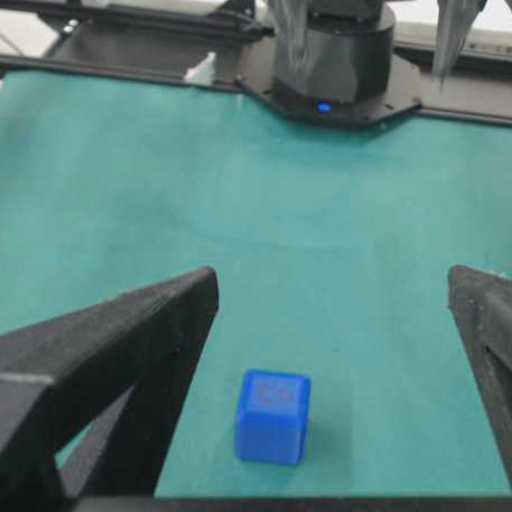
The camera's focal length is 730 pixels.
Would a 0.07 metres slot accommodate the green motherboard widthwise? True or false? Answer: I don't see any green motherboard in this image.
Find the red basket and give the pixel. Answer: I can't tell, because I don't see any red basket.
